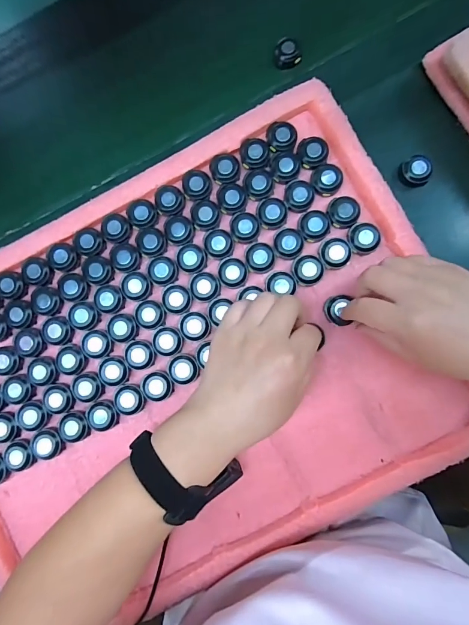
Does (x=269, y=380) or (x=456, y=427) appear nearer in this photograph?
(x=269, y=380)

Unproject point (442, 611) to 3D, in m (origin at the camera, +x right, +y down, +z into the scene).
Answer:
(0.118, 0.169, 0.198)

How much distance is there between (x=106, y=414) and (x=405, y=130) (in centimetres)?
42.0

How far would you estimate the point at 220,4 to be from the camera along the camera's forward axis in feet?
1.30

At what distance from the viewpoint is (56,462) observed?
34.9cm

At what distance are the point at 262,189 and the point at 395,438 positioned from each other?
26.9cm

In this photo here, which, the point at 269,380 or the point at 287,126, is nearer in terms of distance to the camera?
the point at 269,380

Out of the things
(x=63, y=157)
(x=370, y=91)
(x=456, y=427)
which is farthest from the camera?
(x=63, y=157)

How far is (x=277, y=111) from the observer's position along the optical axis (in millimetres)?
343

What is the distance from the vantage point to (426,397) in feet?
1.07

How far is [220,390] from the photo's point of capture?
260 millimetres

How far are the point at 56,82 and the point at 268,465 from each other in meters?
0.51

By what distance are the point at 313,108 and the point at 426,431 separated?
33.1 cm

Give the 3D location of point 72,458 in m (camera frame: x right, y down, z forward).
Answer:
(-0.162, 0.146, 0.349)

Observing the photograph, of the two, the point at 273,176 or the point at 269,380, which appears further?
the point at 273,176

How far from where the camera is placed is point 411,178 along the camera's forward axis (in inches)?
13.64

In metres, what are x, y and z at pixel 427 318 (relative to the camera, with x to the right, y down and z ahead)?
(0.138, 0.004, 0.250)

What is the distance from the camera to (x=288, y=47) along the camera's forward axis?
1.232ft

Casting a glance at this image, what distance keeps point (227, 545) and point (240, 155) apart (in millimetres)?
377

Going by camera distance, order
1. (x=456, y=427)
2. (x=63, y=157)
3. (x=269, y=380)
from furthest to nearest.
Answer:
1. (x=63, y=157)
2. (x=456, y=427)
3. (x=269, y=380)

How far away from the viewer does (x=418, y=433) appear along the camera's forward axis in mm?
329

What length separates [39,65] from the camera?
43.3 centimetres

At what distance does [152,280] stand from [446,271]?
25.7cm
